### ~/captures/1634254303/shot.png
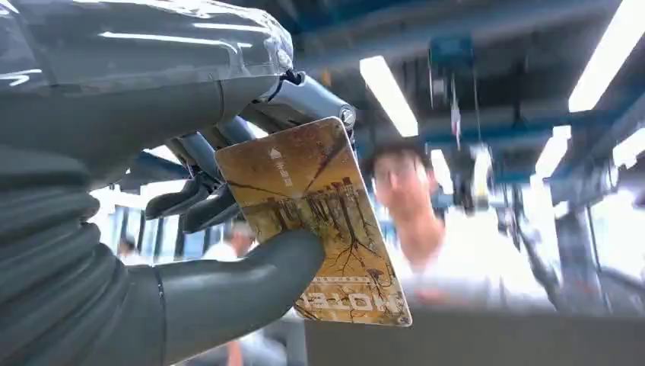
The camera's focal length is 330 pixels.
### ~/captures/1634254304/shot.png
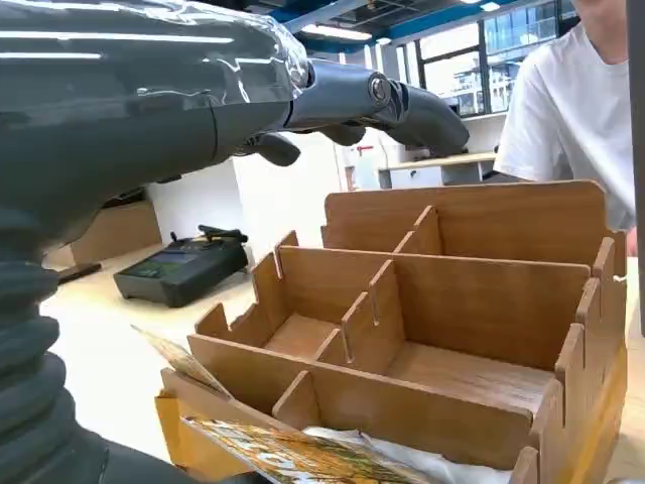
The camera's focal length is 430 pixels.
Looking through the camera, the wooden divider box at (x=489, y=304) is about 0.23 meters away.
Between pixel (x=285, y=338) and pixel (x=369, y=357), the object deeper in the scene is pixel (x=285, y=338).
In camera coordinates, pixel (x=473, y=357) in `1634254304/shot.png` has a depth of 0.24 meters.
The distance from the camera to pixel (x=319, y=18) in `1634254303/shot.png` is 2.34 meters.
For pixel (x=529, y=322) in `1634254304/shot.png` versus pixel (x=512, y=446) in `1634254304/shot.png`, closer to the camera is pixel (x=512, y=446) in `1634254304/shot.png`.
